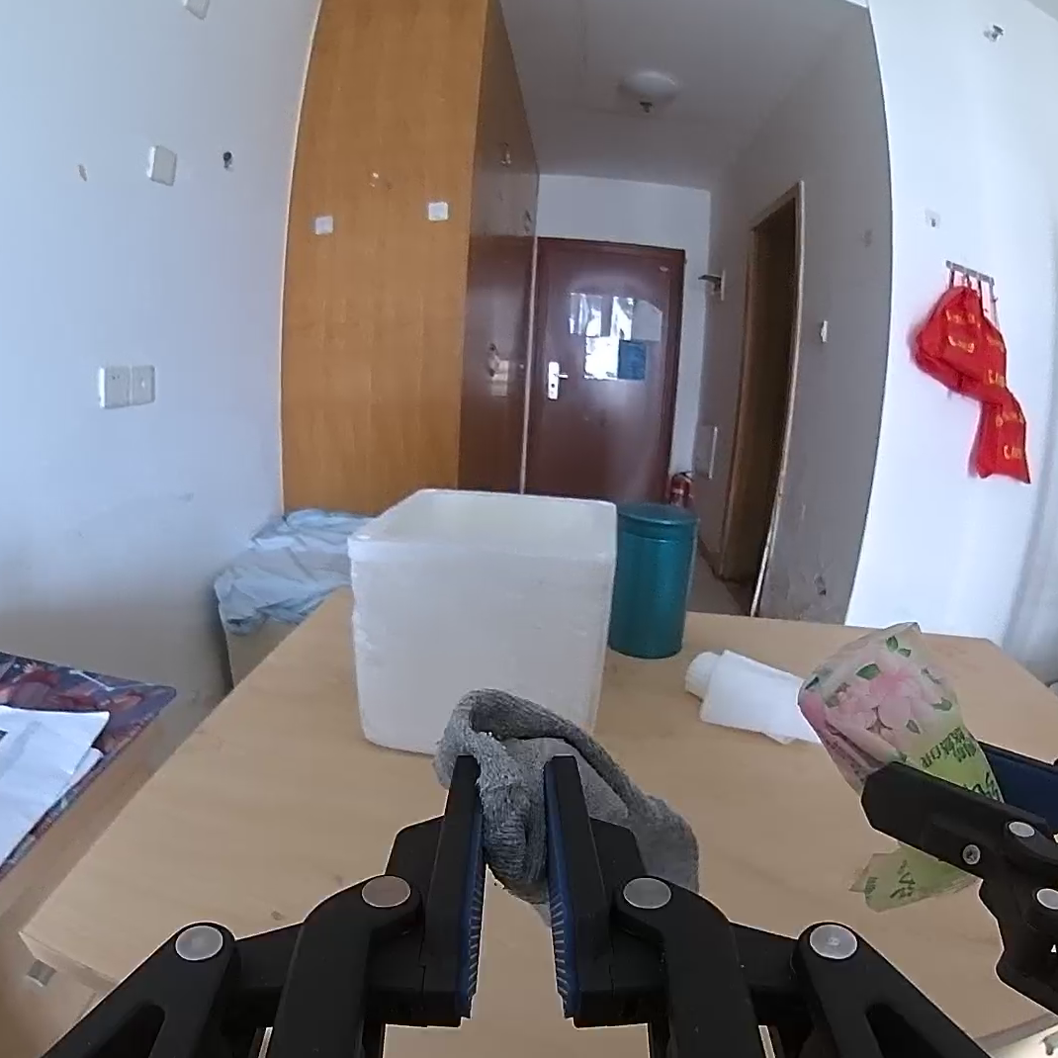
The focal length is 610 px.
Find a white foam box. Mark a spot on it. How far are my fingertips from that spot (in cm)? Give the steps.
Where the fingertips would meet: pixel (510, 776), depth ≈ 13.1 cm
White foam box: pixel (472, 586), depth ≈ 38.3 cm
Forward = object depth - fingertip depth = 38.3 - 13.1 = 25.2 cm
Right of the fingertips ≈ -2.5 cm
Down from the fingertips ≈ -5.4 cm
Distance = sqrt(forward^2 + right^2 + down^2) = sqrt(25.2^2 + (-2.5)^2 + (-5.4)^2) = 25.9 cm
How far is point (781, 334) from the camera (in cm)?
263.5
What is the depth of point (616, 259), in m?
3.634
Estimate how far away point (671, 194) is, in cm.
340.5
